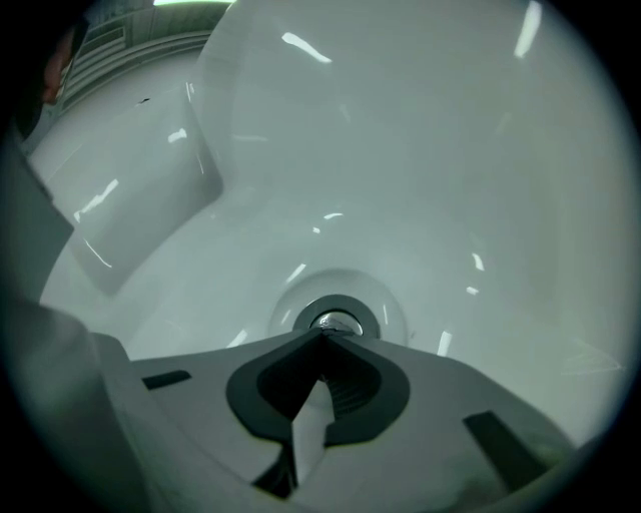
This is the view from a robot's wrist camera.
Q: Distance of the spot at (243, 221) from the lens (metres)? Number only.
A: 0.357
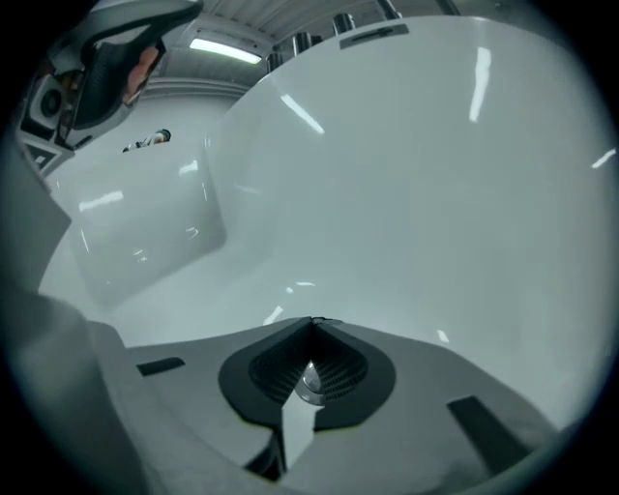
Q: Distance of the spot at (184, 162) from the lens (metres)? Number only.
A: 0.410
